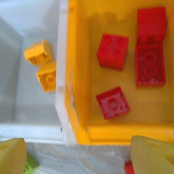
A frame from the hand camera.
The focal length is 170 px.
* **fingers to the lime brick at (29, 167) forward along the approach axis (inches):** 3.1
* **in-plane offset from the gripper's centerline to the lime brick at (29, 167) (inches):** left 2.4; down 4.8
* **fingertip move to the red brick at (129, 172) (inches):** right 2.1; down 3.5; forward 1.9
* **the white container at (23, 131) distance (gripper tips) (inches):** 5.3
